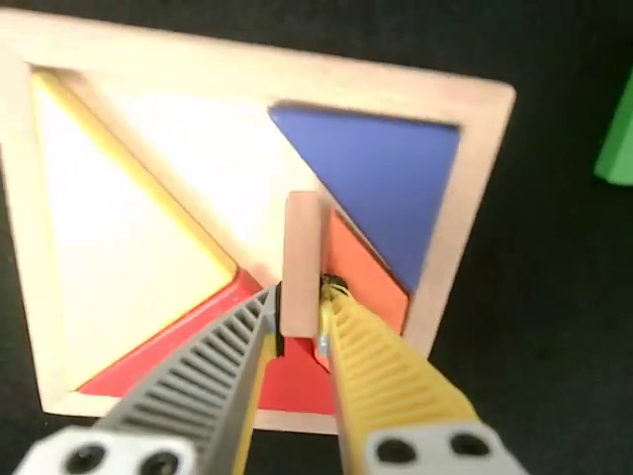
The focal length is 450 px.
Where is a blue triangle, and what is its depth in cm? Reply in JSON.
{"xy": [383, 167], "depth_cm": 11.6}
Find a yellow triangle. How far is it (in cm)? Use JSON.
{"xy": [136, 262], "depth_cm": 12.7}
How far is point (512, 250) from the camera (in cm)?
12.9
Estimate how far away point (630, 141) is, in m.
0.112
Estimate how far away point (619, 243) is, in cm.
12.7
